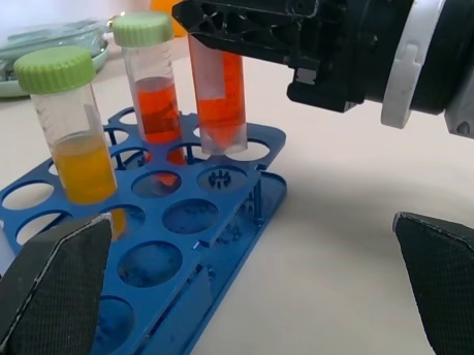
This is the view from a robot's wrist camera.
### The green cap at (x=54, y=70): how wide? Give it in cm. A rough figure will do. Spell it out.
Three centimetres.

